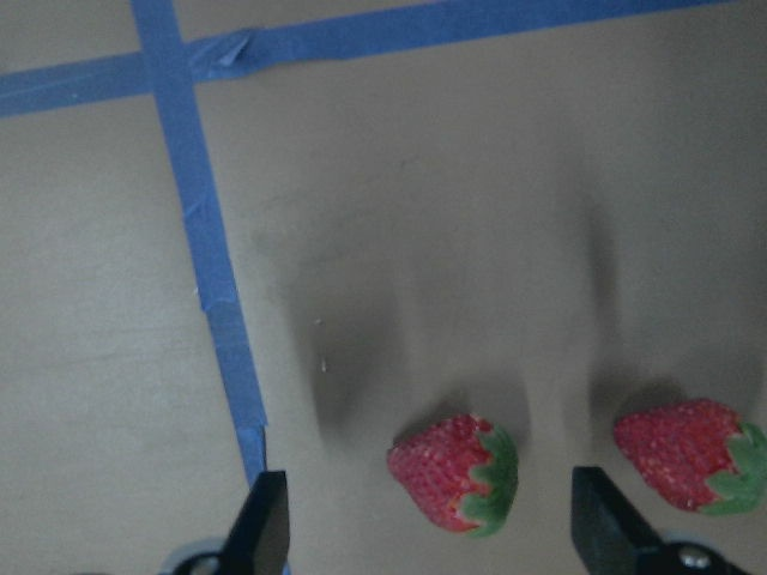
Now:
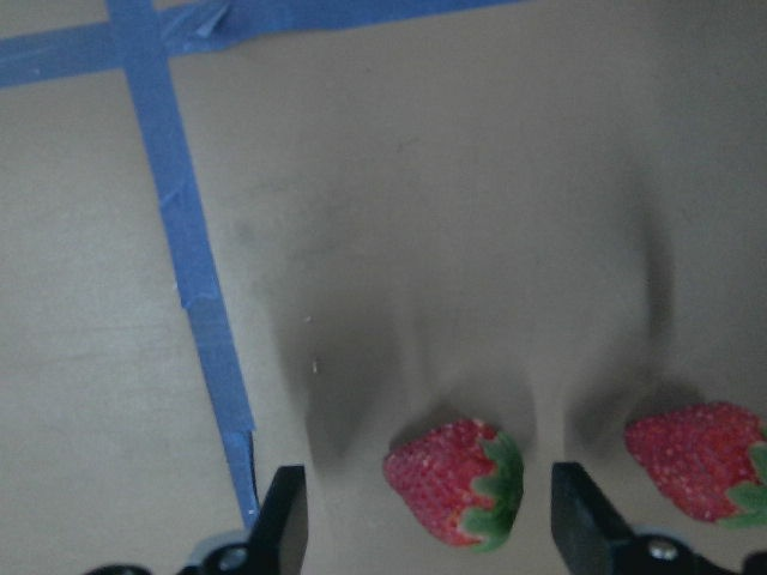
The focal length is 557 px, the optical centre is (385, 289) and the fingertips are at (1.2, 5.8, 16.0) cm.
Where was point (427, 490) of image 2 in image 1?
[428, 479]
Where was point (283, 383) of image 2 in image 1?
[294, 382]
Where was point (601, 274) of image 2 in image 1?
[588, 281]
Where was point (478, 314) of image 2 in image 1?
[476, 317]
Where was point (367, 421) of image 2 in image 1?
[372, 416]
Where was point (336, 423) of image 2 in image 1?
[343, 419]
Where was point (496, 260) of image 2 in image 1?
[492, 267]
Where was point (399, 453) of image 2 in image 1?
[402, 446]
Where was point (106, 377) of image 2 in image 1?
[130, 376]
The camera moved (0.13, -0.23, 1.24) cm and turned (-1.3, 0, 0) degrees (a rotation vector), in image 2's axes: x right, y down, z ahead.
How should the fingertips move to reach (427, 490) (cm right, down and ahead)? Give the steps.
Same point in image 1: (428, 479)
Lens distortion: small
With the camera's turn undone = (428, 479) rotated by (1.3, 0, 0) degrees = (428, 465)
Parallax in y = 465 - 490 = -25 px
Pixels from centre = 465 - 289 = 176 px
Depth = (focal length * move down - pixels from centre * move ahead) / parallax = (557 * (-0.23) - 176 * 1.24) / (-25) = (-128.11 - 218.24) / (-25) = -346.35 / (-25) = 13.9 cm
Right of the camera = (x - centre x) * depth / focal length = (427 - 385) * 13.9 / 557 = 1.0 cm
Down from the camera = (y - centre y) * depth / focal length = (490 - 289) * 13.9 / 557 = 5.0 cm
Offset = (right, down, depth) - fingertips = (1.0, 5.0, 13.9) - (1.2, 5.8, 16.0) = (-0.2, -0.8, -2.1) cm
Is that point where the fingertips would close? maybe
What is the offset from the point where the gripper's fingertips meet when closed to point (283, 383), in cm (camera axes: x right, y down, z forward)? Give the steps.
Same point in image 1: (294, 382)
Lens distortion: small
With the camera's turn undone = (294, 382) rotated by (1.3, 0, 0) degrees = (294, 369)
Parallax in y = 369 - 383 = -14 px
Pixels from centre = 369 - 289 = 80 px
Depth = (focal length * move down - pixels from centre * move ahead) / parallax = (557 * (-0.23) - 80 * 1.24) / (-14) = (-128.11 - 99.2) / (-14) = -227.31 / (-14) = 16.2 cm
Right of the camera = (x - centre x) * depth / focal length = (283 - 385) * 16.2 / 557 = -3.0 cm
Down from the camera = (y - centre y) * depth / focal length = (383 - 289) * 16.2 / 557 = 2.7 cm
Offset = (right, down, depth) - fingertips = (-3.0, 2.7, 16.2) - (1.2, 5.8, 16.0) = (-4.2, -3.1, 0.2) cm
Is that point where the fingertips would close? no
